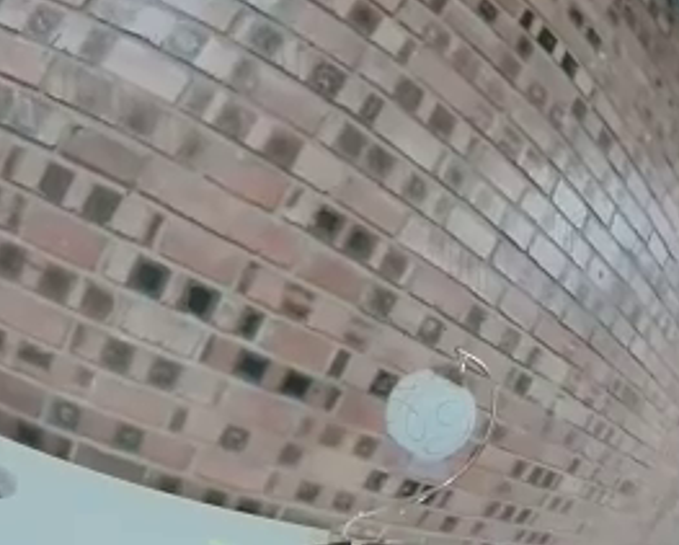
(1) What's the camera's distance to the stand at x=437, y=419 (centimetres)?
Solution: 52.6 centimetres
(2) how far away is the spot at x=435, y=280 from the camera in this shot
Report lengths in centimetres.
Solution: 65.7 centimetres
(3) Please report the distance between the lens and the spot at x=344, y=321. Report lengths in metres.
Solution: 0.613 metres
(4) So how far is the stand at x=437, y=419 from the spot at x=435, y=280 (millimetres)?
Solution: 241 millimetres
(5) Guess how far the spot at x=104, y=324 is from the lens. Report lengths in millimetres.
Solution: 500 millimetres
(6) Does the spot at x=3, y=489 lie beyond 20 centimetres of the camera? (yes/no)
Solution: yes
